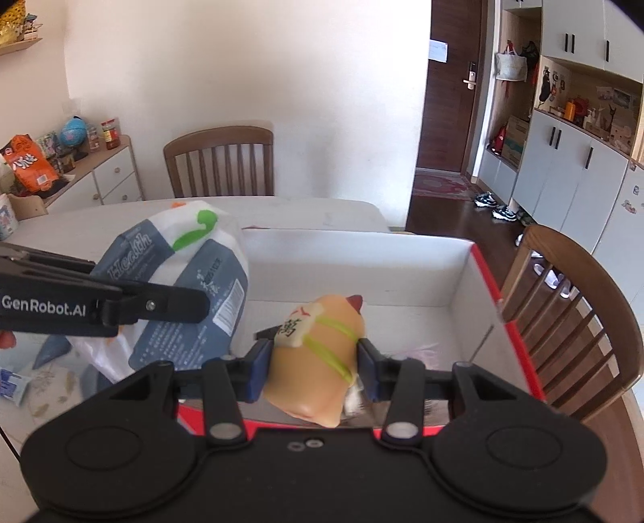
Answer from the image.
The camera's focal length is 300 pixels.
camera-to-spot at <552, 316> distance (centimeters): 126.0
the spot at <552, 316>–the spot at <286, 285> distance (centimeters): 162.4
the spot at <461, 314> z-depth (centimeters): 33.2
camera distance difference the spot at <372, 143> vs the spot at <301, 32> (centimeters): 29.9
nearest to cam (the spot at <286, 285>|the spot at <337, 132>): spot at <286, 285>
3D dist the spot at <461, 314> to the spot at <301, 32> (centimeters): 110.2
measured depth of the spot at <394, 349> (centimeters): 33.3
